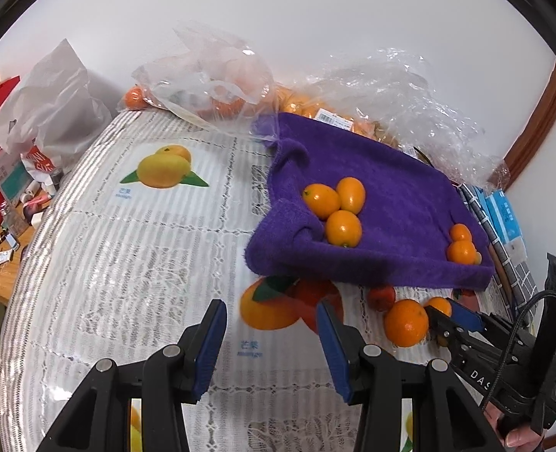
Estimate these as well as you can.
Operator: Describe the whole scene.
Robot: A table with a pale, fruit-patterned cloth holds a purple container with small orange fruits in it and more fruit lying beside it. Clear plastic bags sit behind the container, and a black camera is at the lower right. Black gripper fingers reach in from the bottom edge.
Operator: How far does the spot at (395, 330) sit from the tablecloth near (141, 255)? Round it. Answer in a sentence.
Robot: Measured point to point, the tablecloth near (141, 255) and the spot at (395, 330) are 8 inches apart.
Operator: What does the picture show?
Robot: A robot gripper over a table with a fruit-print cloth, a purple container, small orange fruits, plastic bags and a black camera.
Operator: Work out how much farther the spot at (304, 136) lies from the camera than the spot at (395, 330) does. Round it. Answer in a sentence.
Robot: With the spot at (395, 330) set to zero depth, the spot at (304, 136) sits at 5 inches.
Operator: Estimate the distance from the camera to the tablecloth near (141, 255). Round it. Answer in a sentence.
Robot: The camera is separated from the tablecloth near (141, 255) by 6 inches.
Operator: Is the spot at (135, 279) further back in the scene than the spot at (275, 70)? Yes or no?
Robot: No
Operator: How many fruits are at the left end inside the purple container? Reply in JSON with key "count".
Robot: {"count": 3}
